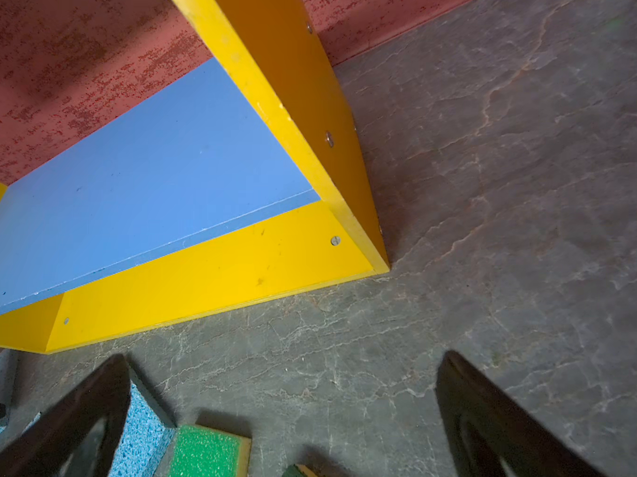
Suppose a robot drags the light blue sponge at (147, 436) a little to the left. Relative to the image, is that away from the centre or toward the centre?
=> away from the centre
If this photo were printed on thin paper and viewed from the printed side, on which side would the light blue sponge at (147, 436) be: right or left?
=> left
